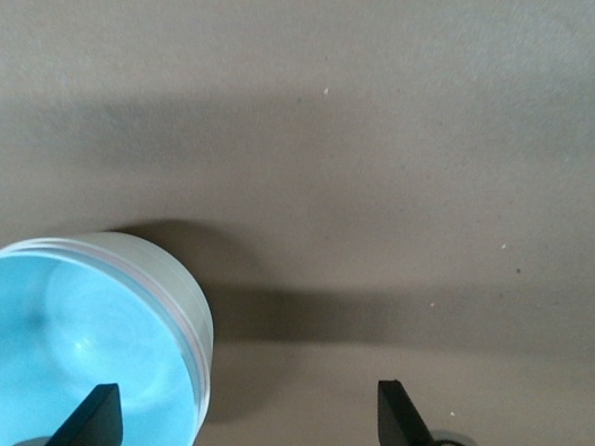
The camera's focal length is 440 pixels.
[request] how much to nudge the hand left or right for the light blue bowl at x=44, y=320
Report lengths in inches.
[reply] left 4.3
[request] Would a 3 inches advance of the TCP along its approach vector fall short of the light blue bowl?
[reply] no
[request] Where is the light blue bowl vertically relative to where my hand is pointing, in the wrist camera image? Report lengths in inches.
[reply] up 0.3
